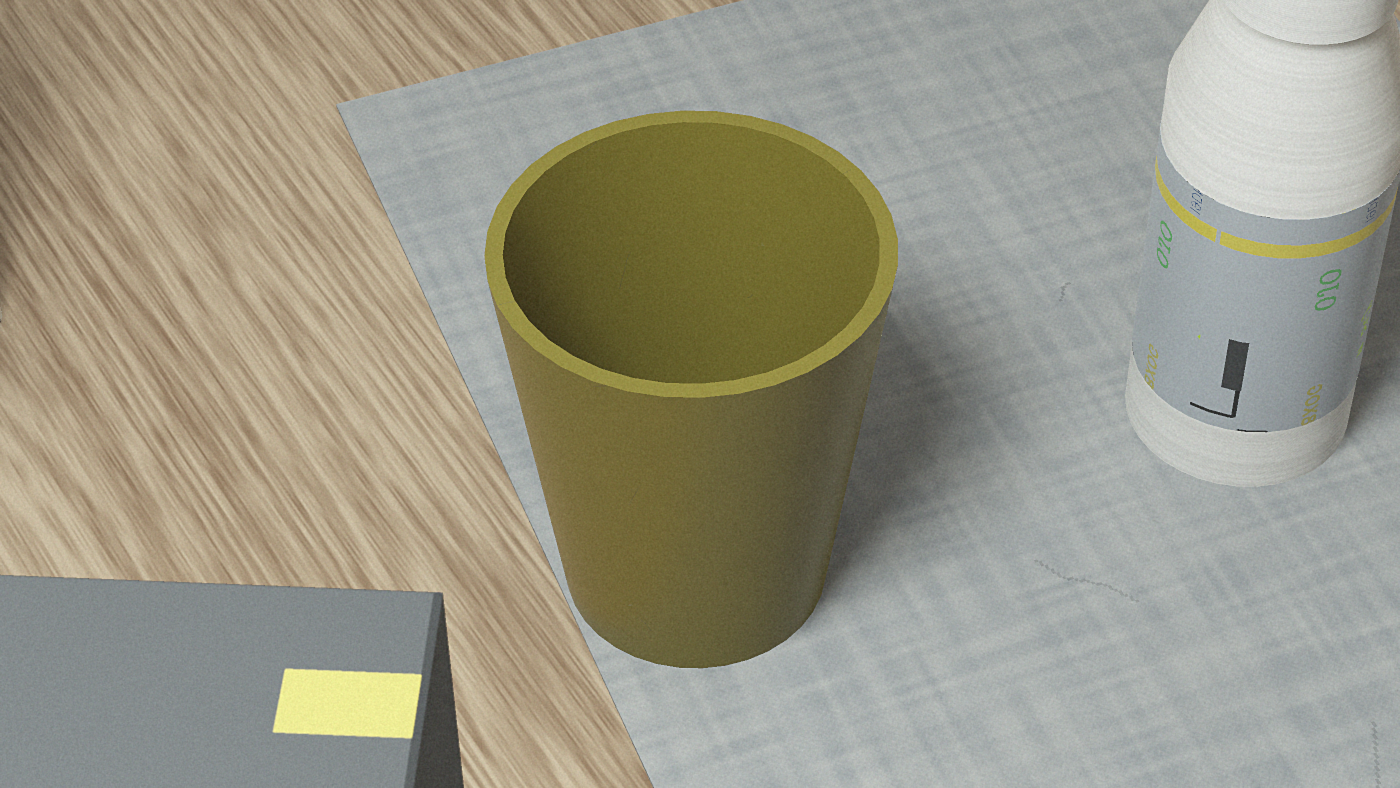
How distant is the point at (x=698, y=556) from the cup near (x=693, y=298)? approx. 5.4 centimeters
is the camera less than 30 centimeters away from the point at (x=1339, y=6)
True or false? false
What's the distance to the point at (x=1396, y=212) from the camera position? approx. 62.3 centimeters
